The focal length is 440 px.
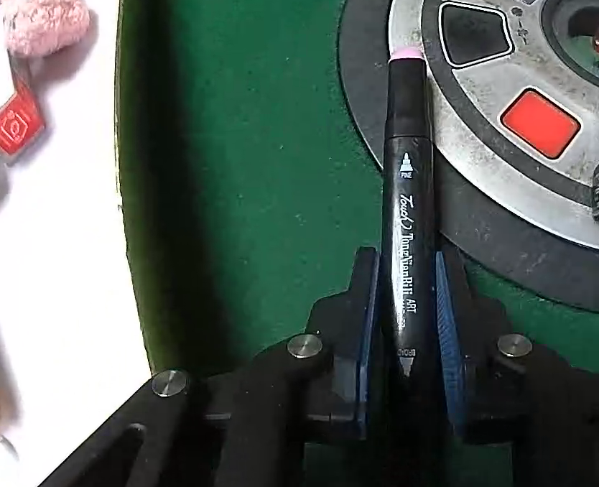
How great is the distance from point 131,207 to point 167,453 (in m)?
0.07

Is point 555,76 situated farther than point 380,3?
No

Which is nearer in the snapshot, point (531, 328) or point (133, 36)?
point (531, 328)

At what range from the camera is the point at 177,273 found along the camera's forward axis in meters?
0.15

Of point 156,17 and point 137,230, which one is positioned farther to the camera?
point 156,17

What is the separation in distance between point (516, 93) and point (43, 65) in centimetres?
22.6

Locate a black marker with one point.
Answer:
(408,207)

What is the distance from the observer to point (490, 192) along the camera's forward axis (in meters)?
0.13

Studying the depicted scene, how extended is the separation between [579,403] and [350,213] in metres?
0.09

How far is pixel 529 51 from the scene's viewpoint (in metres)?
0.14

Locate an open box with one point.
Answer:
(126, 63)

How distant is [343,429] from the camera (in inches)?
2.89

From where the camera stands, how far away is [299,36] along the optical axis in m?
0.17

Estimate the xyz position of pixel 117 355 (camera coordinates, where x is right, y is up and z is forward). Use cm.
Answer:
(-6.3, -3.9, 14.0)

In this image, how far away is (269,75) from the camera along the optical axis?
0.17 meters

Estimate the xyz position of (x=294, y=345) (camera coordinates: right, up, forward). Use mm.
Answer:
(-2, -20, 87)

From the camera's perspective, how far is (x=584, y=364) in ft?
0.36

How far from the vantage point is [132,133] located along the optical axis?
138mm

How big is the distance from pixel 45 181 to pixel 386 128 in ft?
0.47
